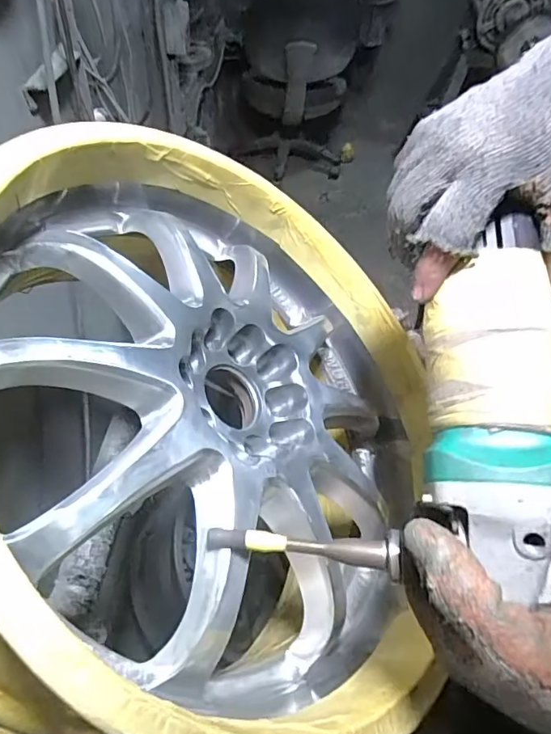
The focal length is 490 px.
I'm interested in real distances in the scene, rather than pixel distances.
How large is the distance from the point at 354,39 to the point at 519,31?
0.497 m

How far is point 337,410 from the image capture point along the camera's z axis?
0.460 meters

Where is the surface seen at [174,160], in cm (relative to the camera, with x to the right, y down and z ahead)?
(-9.6, -19.3, 44.4)

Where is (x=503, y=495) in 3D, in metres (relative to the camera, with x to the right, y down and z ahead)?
(0.107, 0.062, 0.251)

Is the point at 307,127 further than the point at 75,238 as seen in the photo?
Yes

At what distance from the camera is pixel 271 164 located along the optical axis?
2.021 meters

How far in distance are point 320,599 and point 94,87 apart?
744mm

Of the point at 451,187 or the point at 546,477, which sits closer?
the point at 546,477

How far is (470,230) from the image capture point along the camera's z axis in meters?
0.287

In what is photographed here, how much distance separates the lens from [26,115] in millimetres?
600

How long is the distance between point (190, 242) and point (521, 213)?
0.814ft

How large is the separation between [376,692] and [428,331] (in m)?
0.237

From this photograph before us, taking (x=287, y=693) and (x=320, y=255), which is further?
(x=320, y=255)

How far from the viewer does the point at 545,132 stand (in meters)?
0.280

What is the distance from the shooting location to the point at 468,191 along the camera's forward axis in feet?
0.930

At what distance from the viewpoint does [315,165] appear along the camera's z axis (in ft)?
6.599

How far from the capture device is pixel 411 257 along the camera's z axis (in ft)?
1.094

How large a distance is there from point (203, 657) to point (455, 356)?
23.5cm

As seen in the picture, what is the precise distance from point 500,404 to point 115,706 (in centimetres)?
23.6

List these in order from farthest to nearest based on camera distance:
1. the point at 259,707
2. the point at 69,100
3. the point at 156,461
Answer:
the point at 69,100 > the point at 259,707 > the point at 156,461

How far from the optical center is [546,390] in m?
0.273

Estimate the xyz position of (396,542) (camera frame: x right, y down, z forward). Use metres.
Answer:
(0.065, 0.097, 0.284)

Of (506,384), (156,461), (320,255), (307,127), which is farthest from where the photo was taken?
(307,127)
